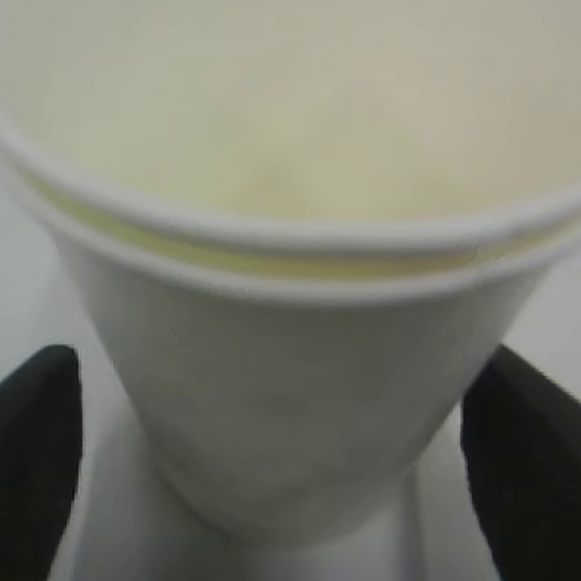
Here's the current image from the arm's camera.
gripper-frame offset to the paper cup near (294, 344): 0.1 centimeters to the right, 3.5 centimeters up and 4.0 centimeters back
